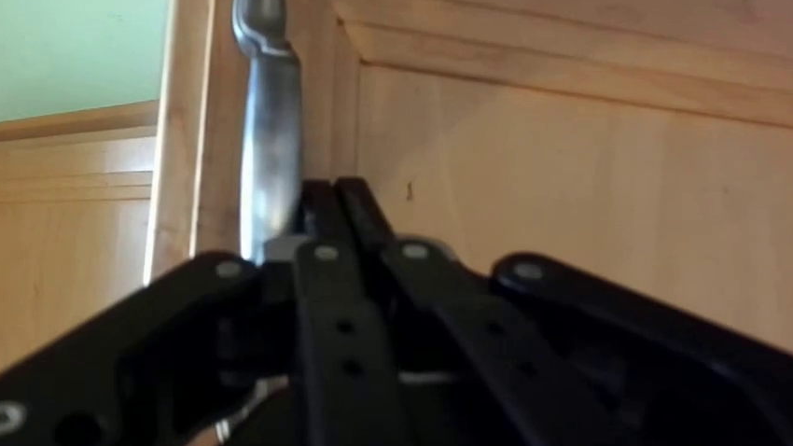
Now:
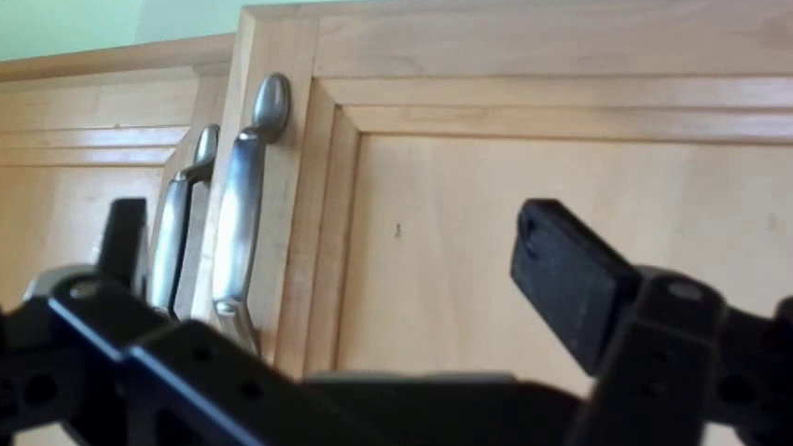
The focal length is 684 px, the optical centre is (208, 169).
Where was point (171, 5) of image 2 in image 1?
hidden
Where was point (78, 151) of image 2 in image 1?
[132, 188]
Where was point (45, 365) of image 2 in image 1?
on the gripper
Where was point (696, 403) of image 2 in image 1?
on the gripper
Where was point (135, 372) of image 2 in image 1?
on the gripper
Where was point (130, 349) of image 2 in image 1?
on the gripper
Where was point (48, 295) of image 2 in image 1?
on the gripper
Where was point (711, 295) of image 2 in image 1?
on the gripper
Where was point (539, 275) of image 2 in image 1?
on the gripper
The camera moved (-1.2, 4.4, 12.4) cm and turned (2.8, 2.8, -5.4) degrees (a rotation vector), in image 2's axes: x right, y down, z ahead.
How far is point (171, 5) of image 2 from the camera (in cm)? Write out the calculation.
In image 1: hidden, so can't triangulate
Depth ~ 88.2 cm
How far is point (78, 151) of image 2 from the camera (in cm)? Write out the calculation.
In image 1: (132, 188)
Lens distortion: small
With the camera's turn undone = (132, 188) rotated by (-2.8, -2.8, 5.4) degrees = (95, 213)
Disparity in y = 213 - 151 = 62 px
Pixels from centre = 213 - 169 = 44 px
Depth = (focal length * move down - pixels from centre * move ahead) / disparity = (684 * 4.4 - 44 * 12.4) / 62 = (3009.6 - 545.6) / 62 = 2464 / 62 = 39.7 cm
